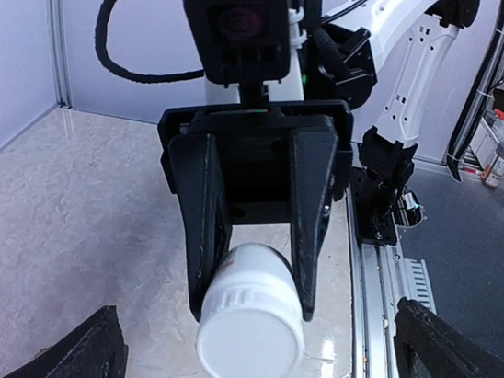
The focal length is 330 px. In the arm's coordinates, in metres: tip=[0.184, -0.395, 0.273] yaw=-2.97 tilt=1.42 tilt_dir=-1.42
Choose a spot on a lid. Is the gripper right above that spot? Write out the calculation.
Lid: at (246, 347)
Going straight down, the gripper lands at: (259, 324)
Gap right in the image ≈ -0.005 m
Gap up in the image ≈ -0.013 m
Image right, in the arm's axes = (cos(yaw), sin(yaw)) = (cos(-2.97), sin(-2.97)) = (-0.985, -0.171)
Image up, in the arm's axes = (-sin(yaw), cos(yaw)) = (0.171, -0.985)
Move = gap right × image right + gap up × image up = -0.005 × (-0.985, -0.171) + (-0.013) × (0.171, -0.985) = (0.003, 0.014) m
New position = tip + move = (0.184, -0.395) + (0.003, 0.014) = (0.187, -0.381) m
Distance to move = √(0.003² + 0.014²) = 0.014 m
Lined up (within 0.02 m)? 0.014 < 0.02, so yes
